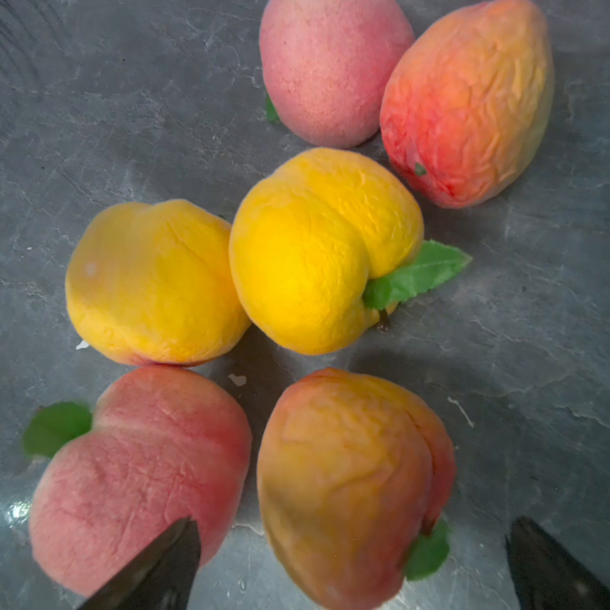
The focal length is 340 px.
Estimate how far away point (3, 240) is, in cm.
26.4
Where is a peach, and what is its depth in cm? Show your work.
Location: (159, 464)
Edge pixels: (69, 442), (224, 536)
Size in pixels = sqrt((224 - 69)^2 + (536 - 442)^2) = 181 px
Actual size ≈ 6.3 cm
Depth = focal length * actual size / size in pixels = 340 * 6.3 / 181 = 11.8 cm
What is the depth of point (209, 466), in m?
0.127
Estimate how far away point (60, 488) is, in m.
0.107
